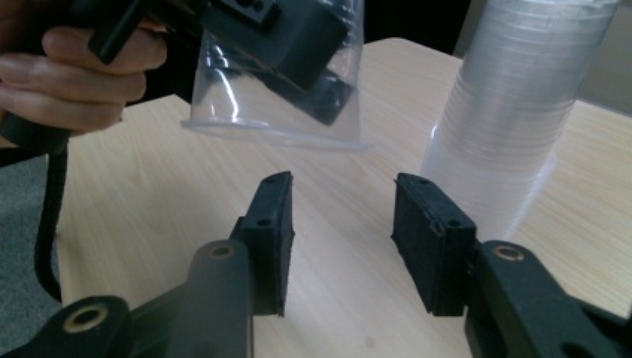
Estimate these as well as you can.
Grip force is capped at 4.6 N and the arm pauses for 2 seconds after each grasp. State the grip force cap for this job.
The grip force is capped at 4.6 N.

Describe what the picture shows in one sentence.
Black gripper jaws point across a light wood-grain table towards a stack of clear plastic cups, while a hand at the upper left holds a black device by another clear cup.

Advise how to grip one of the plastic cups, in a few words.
Gently, to avoid crushing it.

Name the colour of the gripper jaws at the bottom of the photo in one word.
Black

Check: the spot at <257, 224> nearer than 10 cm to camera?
Yes

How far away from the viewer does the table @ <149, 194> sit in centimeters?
Somewhere near 29.7 cm.

